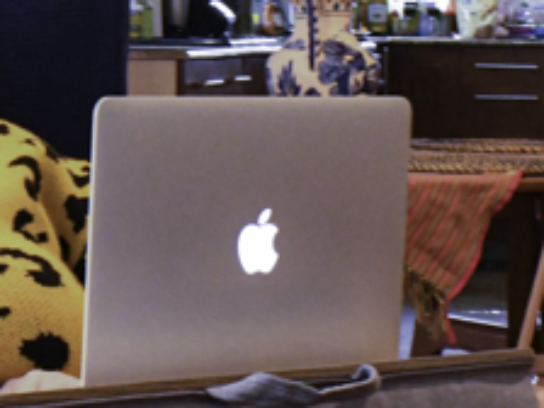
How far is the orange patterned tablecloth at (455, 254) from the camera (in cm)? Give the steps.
Opposite edges: (513, 170), (443, 344)
Real size ~ 30.5 cm
Size in the image = sqrt((513 - 443)**2 + (344 - 170)**2) = 188 px
Focal length ~ 1570 px
Depth = focal length * real size / size in the image = 1570 * 30.5 / 188 = 254.7 cm
